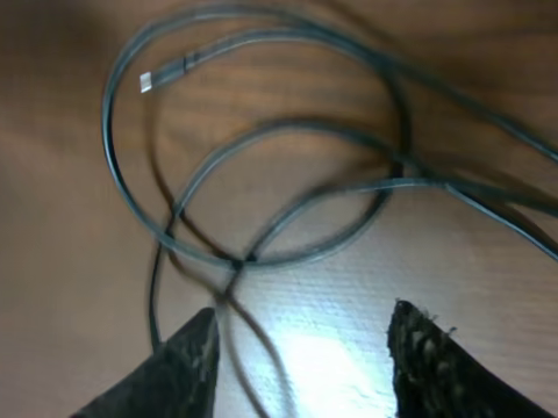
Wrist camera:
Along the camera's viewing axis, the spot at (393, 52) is 17 centimeters out.
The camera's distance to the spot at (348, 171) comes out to 18 centimeters.
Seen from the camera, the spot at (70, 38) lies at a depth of 22 centimeters.
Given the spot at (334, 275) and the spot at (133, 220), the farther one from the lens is the spot at (133, 220).
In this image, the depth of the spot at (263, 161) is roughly 19 centimeters.
